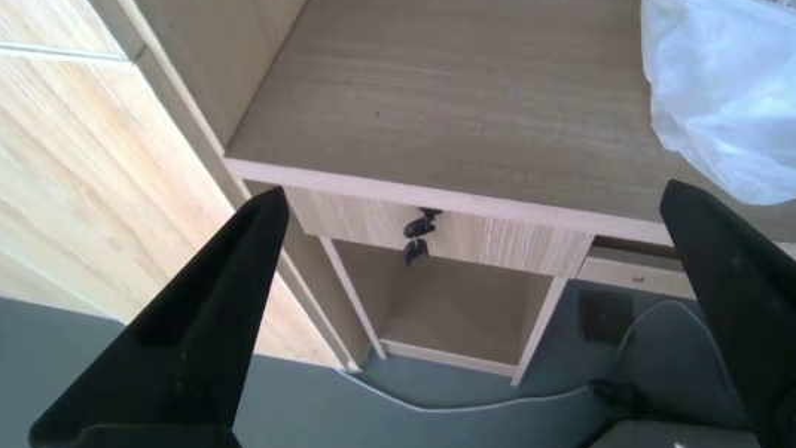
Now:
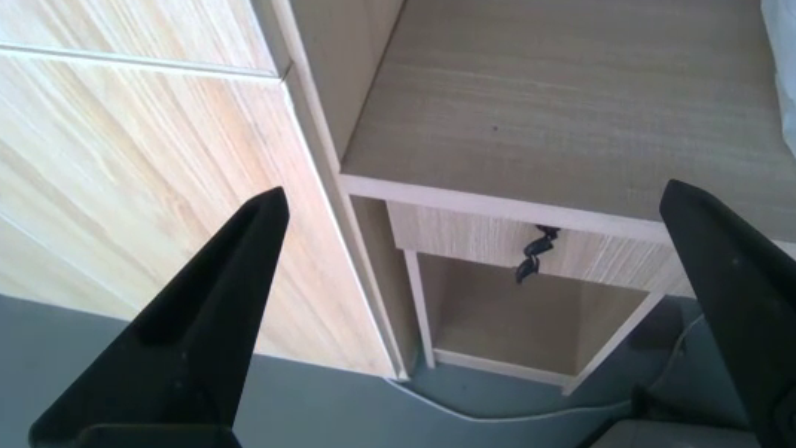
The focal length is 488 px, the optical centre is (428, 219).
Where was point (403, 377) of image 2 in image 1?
[354, 368]
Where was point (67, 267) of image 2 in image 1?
[7, 257]
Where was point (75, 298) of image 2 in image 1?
[26, 291]
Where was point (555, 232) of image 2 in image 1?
[434, 214]
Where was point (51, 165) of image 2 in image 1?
out of view
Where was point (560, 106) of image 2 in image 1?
[443, 92]
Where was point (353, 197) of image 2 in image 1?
[247, 181]
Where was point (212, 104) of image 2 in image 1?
[80, 88]
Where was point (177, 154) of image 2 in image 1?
[67, 138]
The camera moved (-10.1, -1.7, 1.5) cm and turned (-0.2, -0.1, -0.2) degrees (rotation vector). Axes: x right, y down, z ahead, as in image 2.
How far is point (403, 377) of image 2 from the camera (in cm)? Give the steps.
In image 1: (354, 368)
Lens distortion: small
Corrected for the turn = (354, 368) rotated by (0.2, 0.1, 0.2) degrees = (354, 366)
Parallax in x = 354 − 403 = -49 px
Pixels from centre = 354 − 428 = -74 px
Depth = (focal length × move right − pixels from centre × move ahead) / parallax = (488 × (-10.1) − (-74) × 1.5) / (-49) = (-4928.8 − (-111)) / (-49) = -4817.8 / (-49) = 98.3 cm
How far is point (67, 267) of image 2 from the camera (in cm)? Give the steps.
In image 1: (7, 257)
Lens distortion: small
Corrected for the turn = (7, 257) rotated by (0.2, 0.1, 0.2) degrees = (8, 254)
Parallax in x = 8 − 67 = -59 px
Pixels from centre = 8 − 428 = -420 px
Depth = (focal length × move right − pixels from centre × move ahead) / parallax = (488 × (-10.1) − (-420) × 1.5) / (-59) = (-4928.8 − (-630)) / (-59) = -4298.8 / (-59) = 72.9 cm
